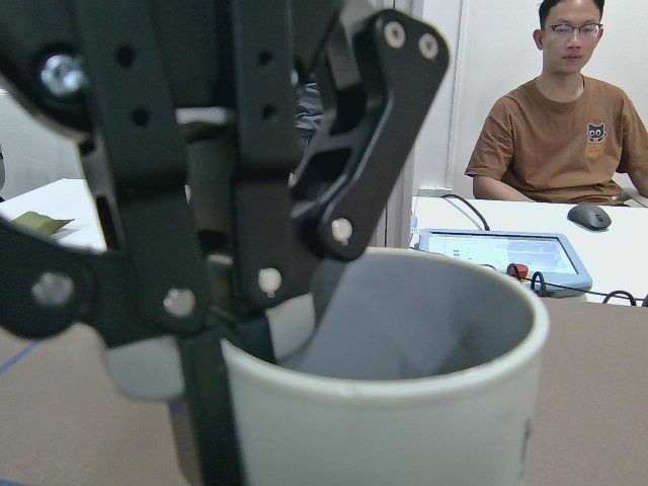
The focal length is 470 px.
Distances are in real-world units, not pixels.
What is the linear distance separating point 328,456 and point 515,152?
5.486ft

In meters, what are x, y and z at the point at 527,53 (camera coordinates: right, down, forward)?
(0.952, -0.890, 2.208)

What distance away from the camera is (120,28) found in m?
0.071

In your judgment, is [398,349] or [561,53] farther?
[561,53]

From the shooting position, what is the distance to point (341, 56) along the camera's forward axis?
0.351ft

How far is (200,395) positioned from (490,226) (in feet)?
3.646

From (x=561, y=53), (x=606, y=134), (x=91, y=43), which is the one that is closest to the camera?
(x=91, y=43)

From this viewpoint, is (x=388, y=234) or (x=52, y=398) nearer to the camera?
(x=52, y=398)

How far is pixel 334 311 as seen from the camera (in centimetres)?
15.0

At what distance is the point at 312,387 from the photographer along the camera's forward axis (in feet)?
0.282

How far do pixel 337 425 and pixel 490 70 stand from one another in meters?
2.479

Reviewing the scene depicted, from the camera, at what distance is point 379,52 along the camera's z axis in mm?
102

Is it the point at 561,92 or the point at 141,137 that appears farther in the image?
the point at 561,92

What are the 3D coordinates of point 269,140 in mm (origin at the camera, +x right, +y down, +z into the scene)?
(-10, -19, 86)

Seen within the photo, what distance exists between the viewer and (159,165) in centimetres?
7.7

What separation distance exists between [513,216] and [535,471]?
2.870ft

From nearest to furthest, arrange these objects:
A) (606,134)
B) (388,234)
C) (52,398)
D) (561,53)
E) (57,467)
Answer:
(57,467) → (52,398) → (388,234) → (561,53) → (606,134)

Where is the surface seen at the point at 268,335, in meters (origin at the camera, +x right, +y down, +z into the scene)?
(-0.012, 0.019, 0.096)

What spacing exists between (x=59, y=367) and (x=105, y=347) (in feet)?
1.742

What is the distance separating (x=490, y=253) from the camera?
0.923m

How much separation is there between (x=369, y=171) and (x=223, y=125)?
3.5 cm

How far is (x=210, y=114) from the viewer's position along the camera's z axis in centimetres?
8.5

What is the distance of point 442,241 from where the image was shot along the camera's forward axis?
38.43 inches
